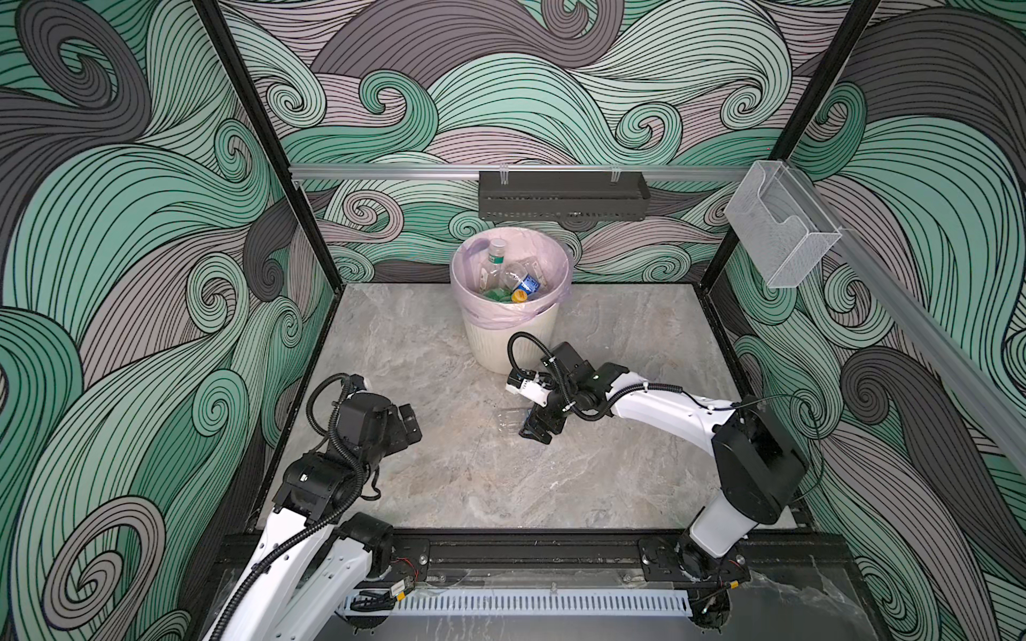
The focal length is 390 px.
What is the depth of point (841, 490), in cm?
78.4
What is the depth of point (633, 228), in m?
1.123
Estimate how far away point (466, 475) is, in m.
0.856
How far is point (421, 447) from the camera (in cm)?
89.8
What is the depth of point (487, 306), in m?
0.799
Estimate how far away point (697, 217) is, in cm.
109.5
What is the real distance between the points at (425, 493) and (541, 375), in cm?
36.7
